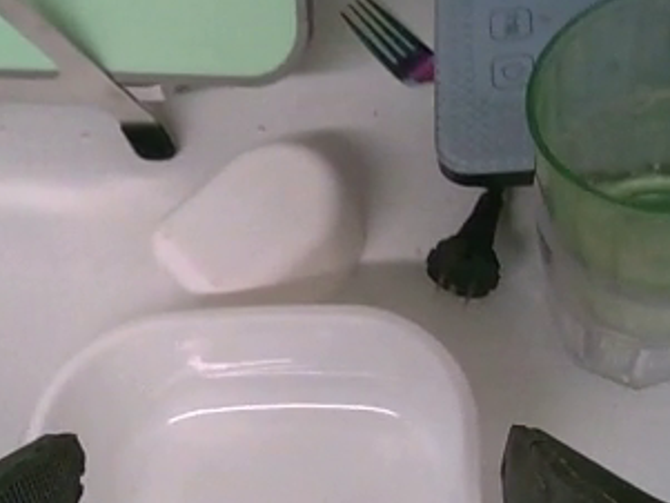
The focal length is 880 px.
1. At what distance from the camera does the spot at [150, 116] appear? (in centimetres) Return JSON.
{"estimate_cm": 43.2}
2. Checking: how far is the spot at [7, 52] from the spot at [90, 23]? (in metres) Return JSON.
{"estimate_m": 0.049}
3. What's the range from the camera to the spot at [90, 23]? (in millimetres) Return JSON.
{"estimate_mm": 405}
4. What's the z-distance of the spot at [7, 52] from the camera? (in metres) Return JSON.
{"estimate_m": 0.423}
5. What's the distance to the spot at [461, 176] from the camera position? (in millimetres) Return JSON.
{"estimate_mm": 356}
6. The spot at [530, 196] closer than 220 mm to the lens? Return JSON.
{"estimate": false}
